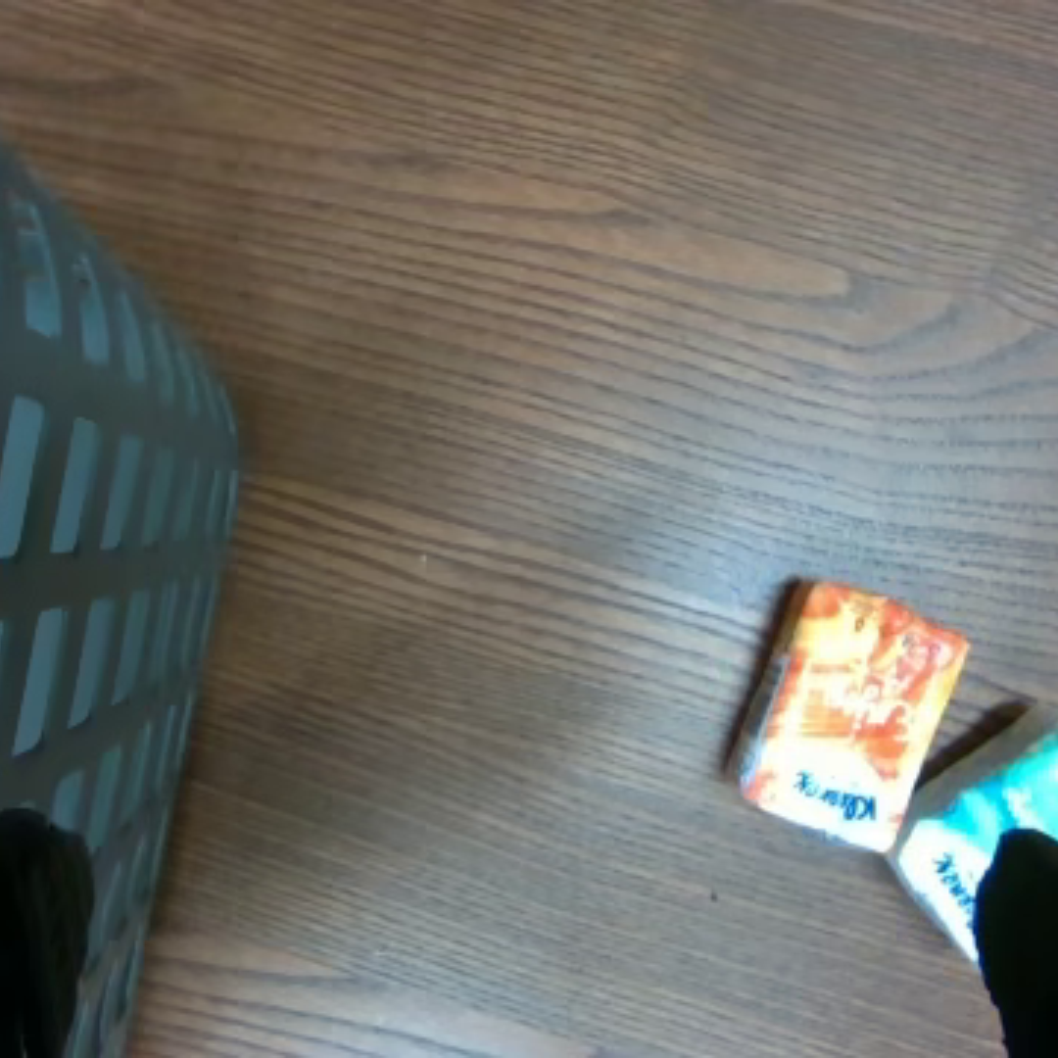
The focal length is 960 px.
Measured horizontally, which side edge of the photo is a longer distance from the orange pack: right or left?

Left

Does the orange pack lie within pixel columns 0 to width / 2?

No

